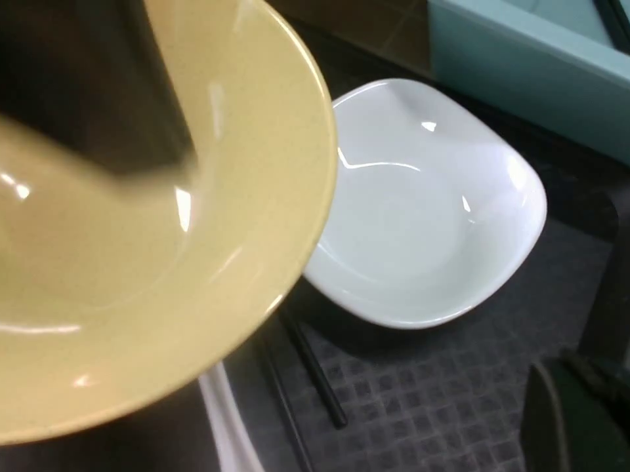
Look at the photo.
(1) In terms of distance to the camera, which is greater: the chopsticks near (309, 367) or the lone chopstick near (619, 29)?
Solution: The lone chopstick
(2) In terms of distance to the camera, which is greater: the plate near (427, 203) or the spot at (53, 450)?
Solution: The plate near (427, 203)
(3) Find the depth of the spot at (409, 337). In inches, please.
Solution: Approx. 11.3 inches
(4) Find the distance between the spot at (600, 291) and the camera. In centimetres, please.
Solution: Approx. 29.8 centimetres
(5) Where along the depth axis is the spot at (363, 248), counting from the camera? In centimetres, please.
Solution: Approx. 30.0 centimetres
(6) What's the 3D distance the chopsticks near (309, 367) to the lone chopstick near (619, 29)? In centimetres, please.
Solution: Approx. 28.4 centimetres
